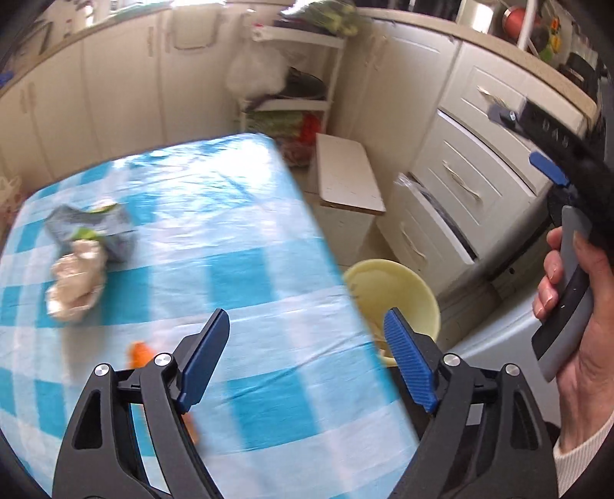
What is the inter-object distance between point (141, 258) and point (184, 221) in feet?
0.20

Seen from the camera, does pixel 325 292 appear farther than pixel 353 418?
Yes

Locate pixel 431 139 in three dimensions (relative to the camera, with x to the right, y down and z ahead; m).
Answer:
(0.336, -0.292, 0.518)

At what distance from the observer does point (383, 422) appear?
0.446 feet

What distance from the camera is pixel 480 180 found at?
415mm

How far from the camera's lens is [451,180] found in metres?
0.50

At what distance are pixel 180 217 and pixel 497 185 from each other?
1.902ft

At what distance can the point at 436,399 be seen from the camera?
55mm

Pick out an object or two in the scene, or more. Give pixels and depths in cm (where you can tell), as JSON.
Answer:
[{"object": "crumpled pale wad", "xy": [77, 284]}, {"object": "yellow bin", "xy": [406, 284], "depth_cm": 47.8}, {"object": "blue checked cloth", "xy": [238, 238], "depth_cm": 22.3}]

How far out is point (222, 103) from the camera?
0.84 m

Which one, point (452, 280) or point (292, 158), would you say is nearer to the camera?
point (452, 280)

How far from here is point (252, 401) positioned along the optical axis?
13.8 cm

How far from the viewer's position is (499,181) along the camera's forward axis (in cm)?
36.6

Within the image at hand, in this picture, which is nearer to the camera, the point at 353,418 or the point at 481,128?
the point at 353,418

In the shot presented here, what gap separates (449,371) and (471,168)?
550 mm

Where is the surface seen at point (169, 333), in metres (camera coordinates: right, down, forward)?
(-0.107, 0.067, 0.156)

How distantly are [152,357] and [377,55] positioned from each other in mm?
920

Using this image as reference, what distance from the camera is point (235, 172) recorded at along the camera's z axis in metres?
0.28
